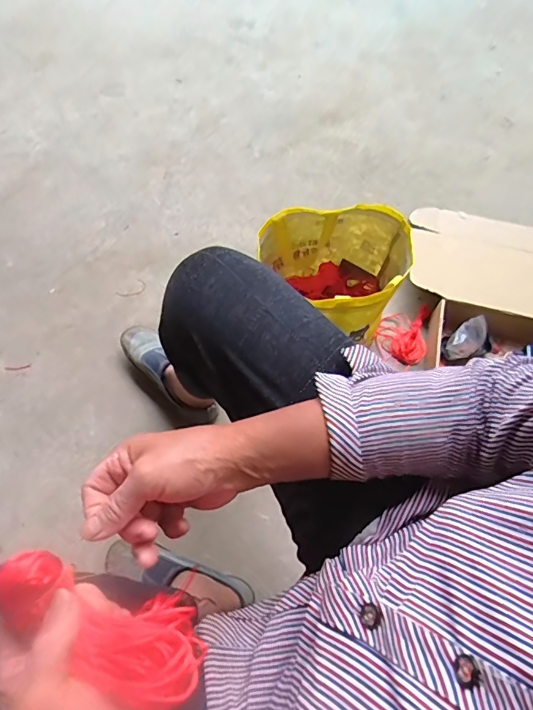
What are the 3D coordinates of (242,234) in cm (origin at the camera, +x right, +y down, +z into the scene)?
(-5.9, -29.0, 110.0)

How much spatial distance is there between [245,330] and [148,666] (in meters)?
0.261

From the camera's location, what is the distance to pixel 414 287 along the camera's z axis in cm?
92.5

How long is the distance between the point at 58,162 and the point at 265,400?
1.069 m

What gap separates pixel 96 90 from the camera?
1.256 m

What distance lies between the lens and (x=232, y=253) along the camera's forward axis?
1.475ft

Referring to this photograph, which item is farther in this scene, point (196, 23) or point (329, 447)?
point (196, 23)

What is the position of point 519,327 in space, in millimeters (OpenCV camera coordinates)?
(493, -54, 899)

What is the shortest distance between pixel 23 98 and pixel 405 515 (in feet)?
4.547

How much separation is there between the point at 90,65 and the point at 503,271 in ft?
3.990

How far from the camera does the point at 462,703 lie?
0.233m

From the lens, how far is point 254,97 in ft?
4.350

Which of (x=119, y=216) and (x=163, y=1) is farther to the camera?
(x=163, y=1)

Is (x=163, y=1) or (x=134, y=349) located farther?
(x=163, y=1)

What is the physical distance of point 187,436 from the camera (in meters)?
0.340

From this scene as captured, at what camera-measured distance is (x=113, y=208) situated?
1.033m

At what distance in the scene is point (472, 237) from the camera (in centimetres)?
101.9

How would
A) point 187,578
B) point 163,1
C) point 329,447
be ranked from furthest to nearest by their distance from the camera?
point 163,1
point 187,578
point 329,447

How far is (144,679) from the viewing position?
276 mm

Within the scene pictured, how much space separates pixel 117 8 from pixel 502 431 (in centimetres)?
163.5

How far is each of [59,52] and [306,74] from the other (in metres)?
0.688

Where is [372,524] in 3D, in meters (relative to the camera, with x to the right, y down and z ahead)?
(0.092, 0.147, 0.395)

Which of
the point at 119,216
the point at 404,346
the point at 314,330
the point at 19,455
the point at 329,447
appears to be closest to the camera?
the point at 329,447
